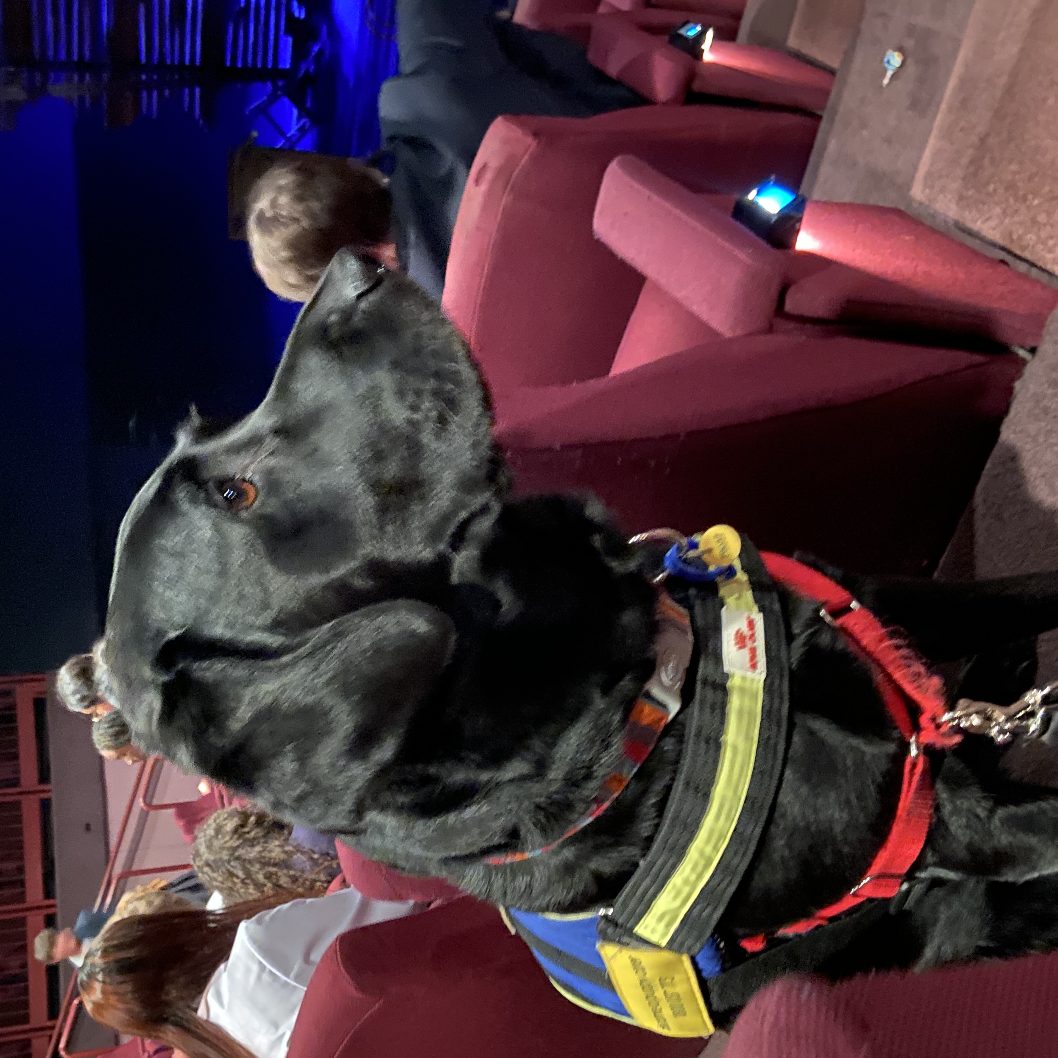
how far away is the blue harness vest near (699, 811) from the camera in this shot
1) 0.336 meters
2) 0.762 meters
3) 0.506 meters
3
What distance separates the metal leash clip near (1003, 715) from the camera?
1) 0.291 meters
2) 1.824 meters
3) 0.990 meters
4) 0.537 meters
4
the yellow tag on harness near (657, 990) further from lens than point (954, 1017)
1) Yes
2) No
1
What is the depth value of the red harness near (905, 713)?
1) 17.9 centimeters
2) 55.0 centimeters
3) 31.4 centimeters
2
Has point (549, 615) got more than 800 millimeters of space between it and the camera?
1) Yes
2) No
2
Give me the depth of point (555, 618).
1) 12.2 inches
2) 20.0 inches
2
